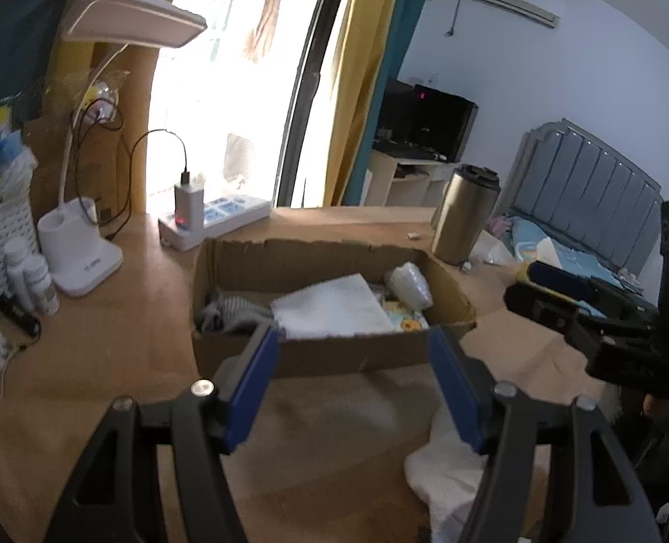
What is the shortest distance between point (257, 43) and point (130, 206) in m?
1.415

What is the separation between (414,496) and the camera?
0.172m

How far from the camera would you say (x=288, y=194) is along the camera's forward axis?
1.423 m

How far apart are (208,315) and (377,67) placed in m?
1.114

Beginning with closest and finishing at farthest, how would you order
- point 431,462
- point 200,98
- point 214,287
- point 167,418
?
point 167,418
point 431,462
point 214,287
point 200,98

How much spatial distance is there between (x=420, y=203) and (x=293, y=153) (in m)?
0.903

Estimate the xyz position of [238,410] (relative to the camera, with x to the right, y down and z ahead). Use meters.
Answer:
(-0.028, 0.041, 0.076)

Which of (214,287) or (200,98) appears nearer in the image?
(214,287)

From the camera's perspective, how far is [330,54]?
3.330ft

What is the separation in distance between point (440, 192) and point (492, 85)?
3.086 ft

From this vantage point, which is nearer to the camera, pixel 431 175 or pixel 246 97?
pixel 246 97

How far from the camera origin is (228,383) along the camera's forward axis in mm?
82

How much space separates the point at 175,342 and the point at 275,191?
1.237 metres

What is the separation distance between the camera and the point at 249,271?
1.002 ft

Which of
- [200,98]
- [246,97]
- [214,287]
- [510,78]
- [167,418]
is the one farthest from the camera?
[510,78]

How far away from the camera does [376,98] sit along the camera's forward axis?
1.023m

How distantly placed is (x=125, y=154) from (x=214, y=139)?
1.207 m

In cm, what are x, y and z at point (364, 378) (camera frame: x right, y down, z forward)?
(2.7, 10.2, 26.6)

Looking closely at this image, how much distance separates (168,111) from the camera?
1.143 m

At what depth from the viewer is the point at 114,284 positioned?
27.6 centimetres

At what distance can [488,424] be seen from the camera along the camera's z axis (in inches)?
2.57

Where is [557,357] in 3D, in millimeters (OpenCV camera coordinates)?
(322, 132, 324)

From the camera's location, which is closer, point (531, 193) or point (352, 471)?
point (352, 471)
